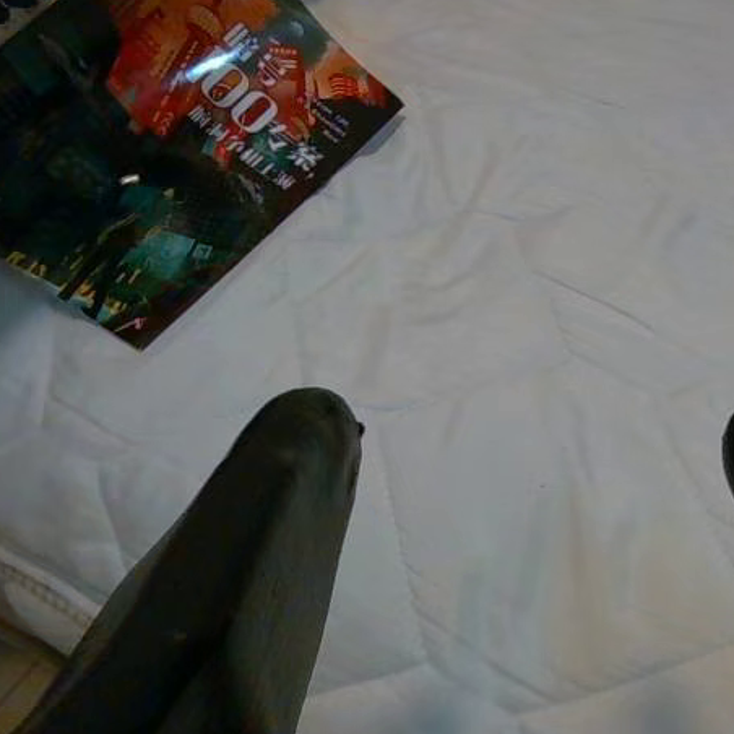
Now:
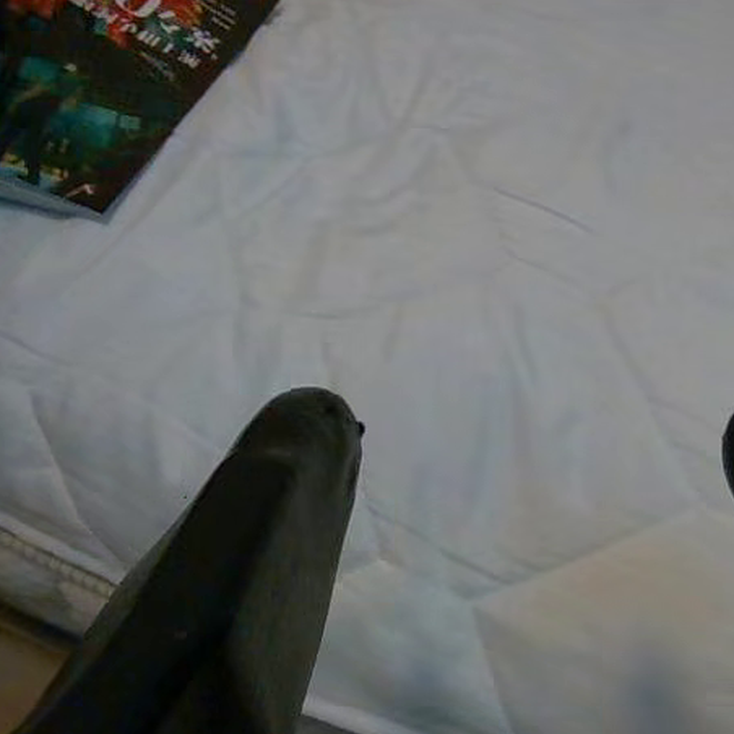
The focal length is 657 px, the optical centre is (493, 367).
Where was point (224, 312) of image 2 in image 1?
hidden
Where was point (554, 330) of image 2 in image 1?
[611, 432]
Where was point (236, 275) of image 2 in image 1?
[299, 360]
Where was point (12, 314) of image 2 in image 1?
[87, 389]
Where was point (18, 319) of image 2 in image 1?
[93, 394]
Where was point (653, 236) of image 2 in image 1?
[714, 334]
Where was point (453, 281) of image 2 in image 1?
[511, 376]
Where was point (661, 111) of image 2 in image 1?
[723, 201]
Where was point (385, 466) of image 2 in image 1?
[436, 568]
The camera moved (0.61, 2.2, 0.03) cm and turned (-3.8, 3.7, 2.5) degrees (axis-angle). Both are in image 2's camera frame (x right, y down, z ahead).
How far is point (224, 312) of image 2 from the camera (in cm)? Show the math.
Same point in image 1: hidden, so can't triangulate
Estimated depth: about 27.6 cm
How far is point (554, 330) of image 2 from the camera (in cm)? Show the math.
Same point in image 1: (611, 432)
Lens distortion: small
Corrected for the turn = (611, 432) rotated by (3.8, -3.7, -2.5) degrees = (569, 384)
Parallax in y = 384 - 330 = 54 px
Pixels from centre = 384 - 367 = 17 px
Depth = (focal length * move down - pixels from centre * move ahead) / parallax = (657 * 2.2 - 17 * 0.03) / 54 = (1445.4 - 0.51) / 54 = 1444.89 / 54 = 26.8 cm
